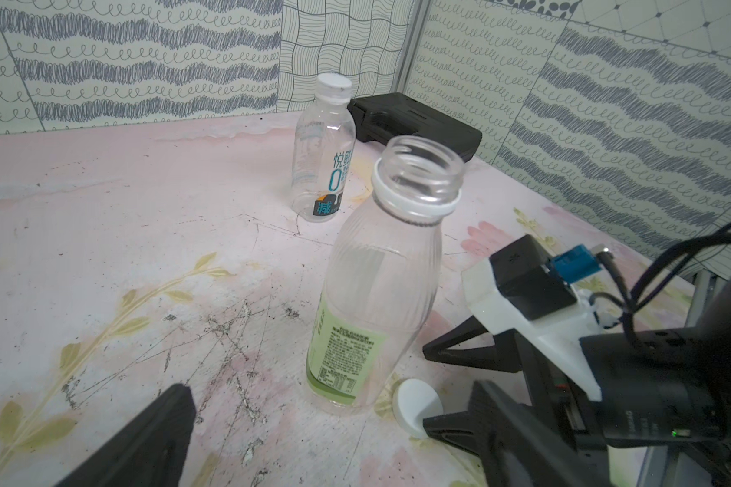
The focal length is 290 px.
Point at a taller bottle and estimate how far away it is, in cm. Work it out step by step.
Location: (374, 295)
Opposite edges: (329, 259), (437, 286)
Apparent size = √((437 − 329)² + (286 − 259)²) = 111 px
True size ≈ 5.8 cm
Distance = focal length × true size ÷ apparent size = 290 × 5.8 ÷ 111 = 15.2 cm
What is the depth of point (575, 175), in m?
0.606
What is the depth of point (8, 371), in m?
0.214
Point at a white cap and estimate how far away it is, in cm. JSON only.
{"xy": [333, 84], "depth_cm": 30.8}
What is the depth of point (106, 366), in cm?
22.8
